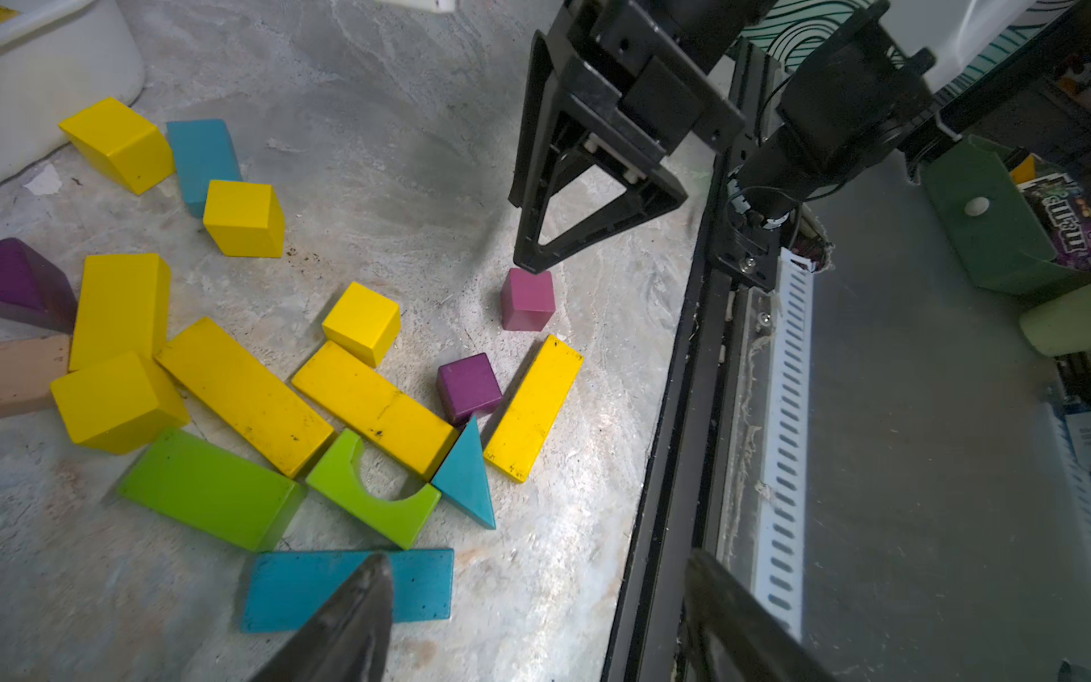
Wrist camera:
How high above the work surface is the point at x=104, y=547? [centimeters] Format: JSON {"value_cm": 0.0}
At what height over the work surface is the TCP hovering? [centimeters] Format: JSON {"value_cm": 13.4}
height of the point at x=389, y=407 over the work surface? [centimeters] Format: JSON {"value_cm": 1.5}
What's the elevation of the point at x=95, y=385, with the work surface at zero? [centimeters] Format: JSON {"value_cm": 3.0}
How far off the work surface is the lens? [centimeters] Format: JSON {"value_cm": 23.7}
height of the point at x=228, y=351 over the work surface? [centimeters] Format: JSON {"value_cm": 1.5}
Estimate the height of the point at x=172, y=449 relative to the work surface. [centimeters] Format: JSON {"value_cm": 2.9}
